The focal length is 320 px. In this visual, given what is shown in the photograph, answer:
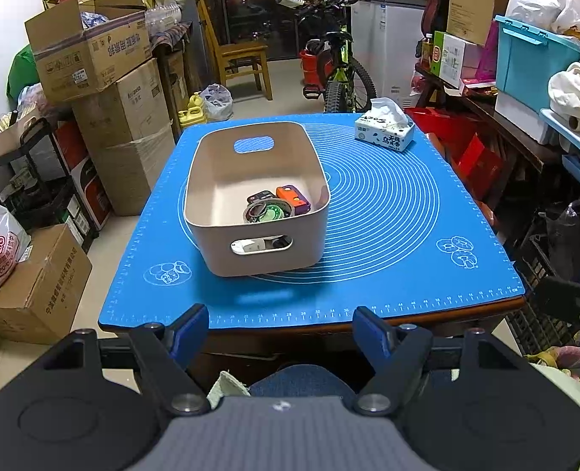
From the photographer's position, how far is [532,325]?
733 millimetres

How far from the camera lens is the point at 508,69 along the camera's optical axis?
775mm

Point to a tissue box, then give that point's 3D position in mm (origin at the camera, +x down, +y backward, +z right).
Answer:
[386,129], at (-259, -722, 237)

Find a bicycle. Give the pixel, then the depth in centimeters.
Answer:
[336,72], 125.0 centimeters

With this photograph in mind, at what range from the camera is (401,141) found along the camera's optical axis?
0.714m

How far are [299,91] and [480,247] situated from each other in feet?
7.572

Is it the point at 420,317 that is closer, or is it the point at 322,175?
the point at 420,317

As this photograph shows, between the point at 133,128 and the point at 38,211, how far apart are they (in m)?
0.517

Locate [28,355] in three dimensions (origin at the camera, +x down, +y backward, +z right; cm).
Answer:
(45.6, -82.3, -98.1)

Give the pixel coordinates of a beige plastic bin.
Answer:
(213, 195)

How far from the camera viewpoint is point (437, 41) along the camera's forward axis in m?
1.134

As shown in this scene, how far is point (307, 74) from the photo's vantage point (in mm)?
2339

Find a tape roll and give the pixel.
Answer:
(267,213)

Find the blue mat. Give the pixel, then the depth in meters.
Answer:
(388, 229), 0.545 meters

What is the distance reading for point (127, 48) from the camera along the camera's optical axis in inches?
38.26

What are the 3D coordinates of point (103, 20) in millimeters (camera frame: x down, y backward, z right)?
(-892, -910, -764)

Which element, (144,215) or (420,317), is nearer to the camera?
(420,317)

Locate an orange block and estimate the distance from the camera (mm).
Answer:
[288, 193], 600 mm

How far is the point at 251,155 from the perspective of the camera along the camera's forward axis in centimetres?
65.2

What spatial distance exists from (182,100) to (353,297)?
1770mm

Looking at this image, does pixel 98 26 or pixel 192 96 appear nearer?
pixel 98 26

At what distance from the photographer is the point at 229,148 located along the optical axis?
0.634 metres

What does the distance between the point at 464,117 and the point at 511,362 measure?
1.471 meters
